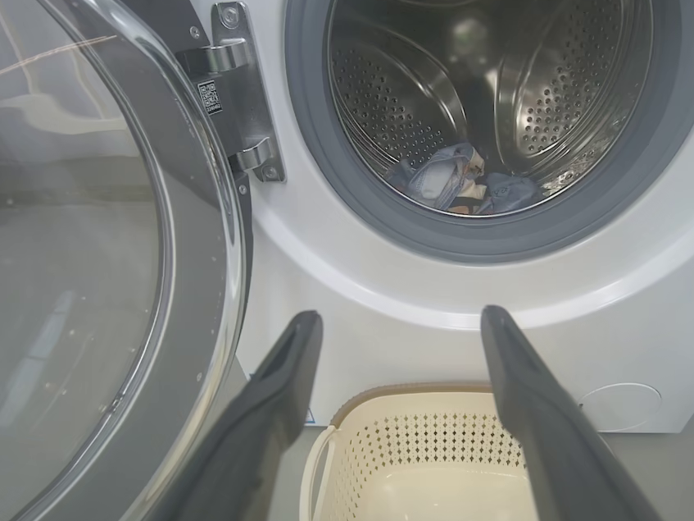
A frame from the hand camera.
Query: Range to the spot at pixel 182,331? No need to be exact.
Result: 26 cm
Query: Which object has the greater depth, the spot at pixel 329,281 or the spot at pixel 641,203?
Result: the spot at pixel 329,281
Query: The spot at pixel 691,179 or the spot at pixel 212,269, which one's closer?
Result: the spot at pixel 212,269
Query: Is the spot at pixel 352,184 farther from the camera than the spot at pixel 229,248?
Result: yes
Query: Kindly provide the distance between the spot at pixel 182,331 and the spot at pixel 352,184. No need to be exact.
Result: 19 cm
